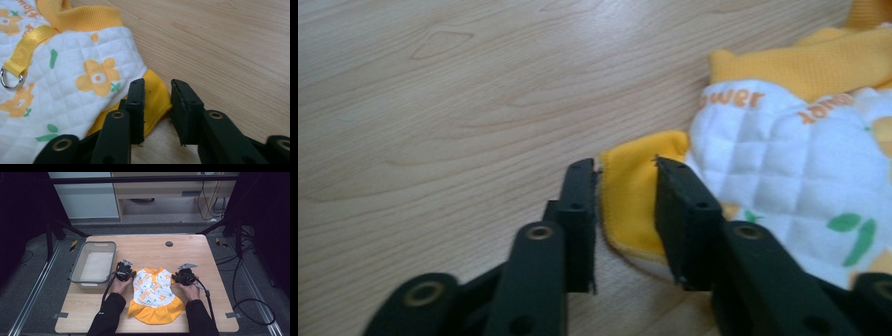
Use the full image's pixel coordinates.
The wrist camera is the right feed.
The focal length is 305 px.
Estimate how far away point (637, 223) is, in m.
0.092
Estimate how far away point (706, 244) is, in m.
0.073
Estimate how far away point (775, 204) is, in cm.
7.9
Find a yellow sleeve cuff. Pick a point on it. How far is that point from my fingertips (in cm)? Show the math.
Where the fingertips would meet: at (621, 188), depth ≈ 11.4 cm
Yellow sleeve cuff: at (633, 199), depth ≈ 9.5 cm
Forward = object depth - fingertip depth = 9.5 - 11.4 = -1.9 cm
Right of the fingertips ≈ 0.2 cm
Down from the fingertips ≈ 0.2 cm
Total distance = sqrt(forward^2 + right^2 + down^2) = sqrt((-1.9)^2 + 0.2^2 + 0.2^2) = 1.9 cm
